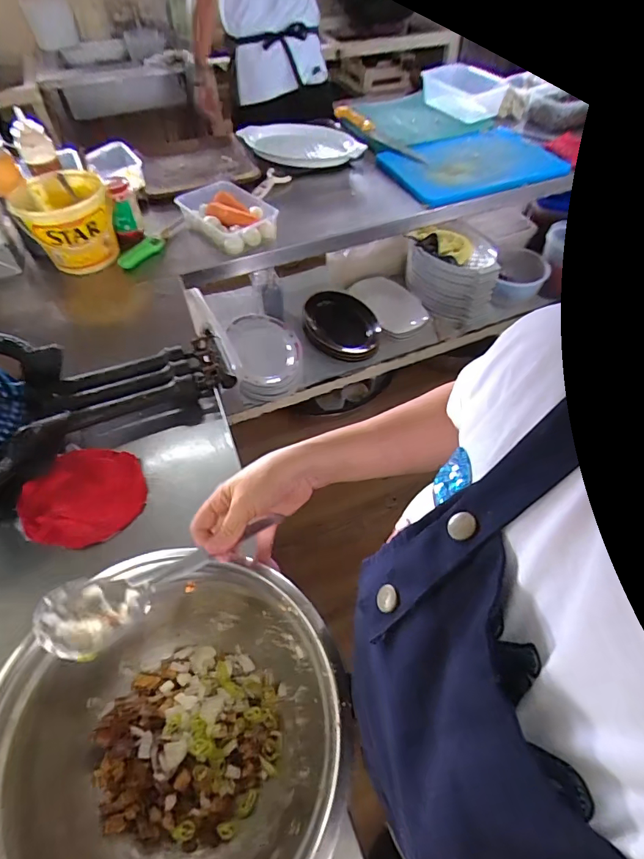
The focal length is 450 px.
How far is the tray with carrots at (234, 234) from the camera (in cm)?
106.2
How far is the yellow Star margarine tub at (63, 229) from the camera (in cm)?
96.1
